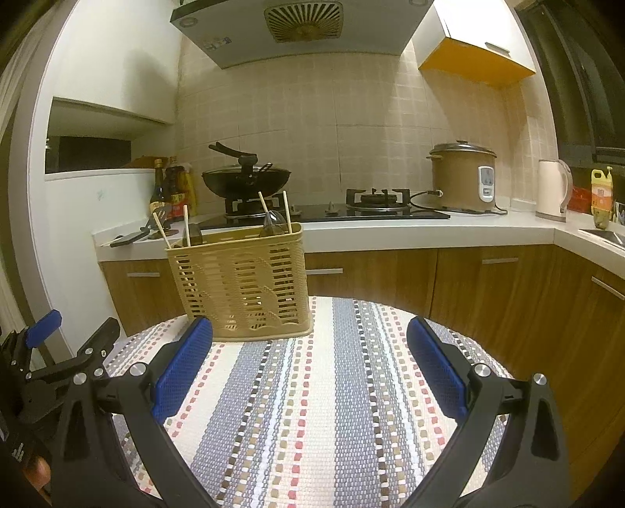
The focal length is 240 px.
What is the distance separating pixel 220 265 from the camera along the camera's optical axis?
0.283 meters

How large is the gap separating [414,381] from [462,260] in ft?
1.328

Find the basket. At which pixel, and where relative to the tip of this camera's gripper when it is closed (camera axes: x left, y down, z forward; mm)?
(242, 281), offset (87, -3, 163)

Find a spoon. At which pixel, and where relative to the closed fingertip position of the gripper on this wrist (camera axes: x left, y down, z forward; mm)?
(273,224), offset (53, -78, 201)

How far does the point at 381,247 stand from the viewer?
1.609 ft

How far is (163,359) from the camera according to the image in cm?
7.2

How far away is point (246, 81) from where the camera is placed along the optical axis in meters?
0.904

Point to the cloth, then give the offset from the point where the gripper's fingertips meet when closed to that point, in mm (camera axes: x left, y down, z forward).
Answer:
(312, 410), offset (-1, 116, 71)

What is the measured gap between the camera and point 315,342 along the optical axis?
12.06 inches

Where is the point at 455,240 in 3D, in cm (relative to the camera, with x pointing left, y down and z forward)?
(-32.6, -3.3, 47.4)

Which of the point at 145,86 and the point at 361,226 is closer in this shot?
the point at 361,226

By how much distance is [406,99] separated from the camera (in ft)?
2.908

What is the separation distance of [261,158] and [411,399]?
1059 millimetres

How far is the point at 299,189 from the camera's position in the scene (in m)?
1.048

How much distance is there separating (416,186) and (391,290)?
26.78 inches

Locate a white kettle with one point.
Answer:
[552,189]

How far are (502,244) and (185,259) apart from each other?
2.199 feet

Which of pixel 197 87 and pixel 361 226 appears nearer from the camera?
pixel 361 226

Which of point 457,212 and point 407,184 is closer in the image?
point 457,212

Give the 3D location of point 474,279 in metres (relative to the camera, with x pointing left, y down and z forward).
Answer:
(-0.421, 0.064, 0.517)

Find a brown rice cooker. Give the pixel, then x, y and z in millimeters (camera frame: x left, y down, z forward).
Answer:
(463, 176), at (-511, -264, 662)

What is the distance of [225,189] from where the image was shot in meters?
0.709
